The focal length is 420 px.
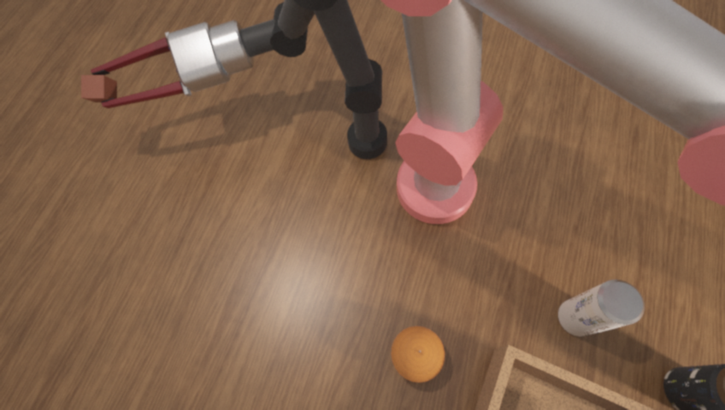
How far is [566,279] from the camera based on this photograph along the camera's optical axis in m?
0.644

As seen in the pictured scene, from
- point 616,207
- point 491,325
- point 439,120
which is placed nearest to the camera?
point 439,120

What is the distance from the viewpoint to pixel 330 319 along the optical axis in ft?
2.092

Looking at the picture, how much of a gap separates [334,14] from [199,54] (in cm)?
24.4

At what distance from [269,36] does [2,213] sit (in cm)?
56.8

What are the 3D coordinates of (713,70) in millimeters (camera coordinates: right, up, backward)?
(264, 101, -319)

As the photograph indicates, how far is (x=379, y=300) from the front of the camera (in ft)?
2.118

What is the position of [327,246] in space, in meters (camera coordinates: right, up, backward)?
(-0.056, -0.067, -0.684)

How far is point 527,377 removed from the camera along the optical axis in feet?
1.937

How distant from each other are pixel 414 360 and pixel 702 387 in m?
0.341

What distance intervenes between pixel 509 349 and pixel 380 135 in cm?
38.7

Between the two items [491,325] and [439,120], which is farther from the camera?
[491,325]

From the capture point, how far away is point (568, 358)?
0.600m

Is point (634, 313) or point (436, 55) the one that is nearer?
point (436, 55)

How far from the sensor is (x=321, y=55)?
842mm

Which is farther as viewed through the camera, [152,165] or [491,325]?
[152,165]

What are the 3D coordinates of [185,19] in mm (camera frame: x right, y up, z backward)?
(-375, 395, -900)

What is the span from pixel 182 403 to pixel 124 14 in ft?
2.635

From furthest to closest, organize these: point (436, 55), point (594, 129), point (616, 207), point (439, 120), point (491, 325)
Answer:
point (594, 129) > point (616, 207) > point (491, 325) > point (439, 120) > point (436, 55)

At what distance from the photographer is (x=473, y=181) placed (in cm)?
67.8

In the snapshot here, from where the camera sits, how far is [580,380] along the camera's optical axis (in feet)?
1.707

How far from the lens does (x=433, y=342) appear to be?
0.559 m

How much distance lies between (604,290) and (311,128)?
52.7cm
